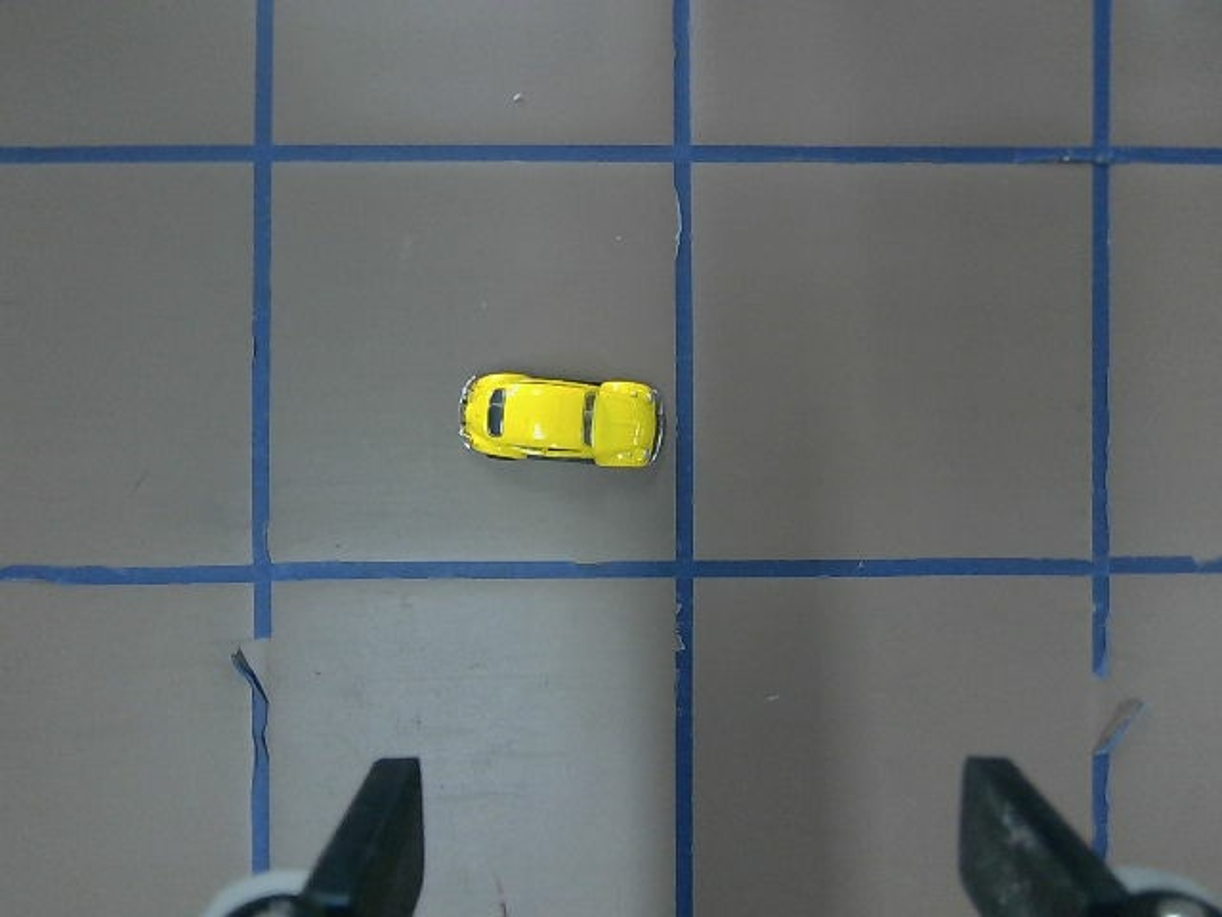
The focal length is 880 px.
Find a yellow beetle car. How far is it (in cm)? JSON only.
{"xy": [516, 415], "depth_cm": 47.7}
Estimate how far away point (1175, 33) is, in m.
0.517
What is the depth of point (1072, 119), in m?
0.516
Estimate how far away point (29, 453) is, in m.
0.506
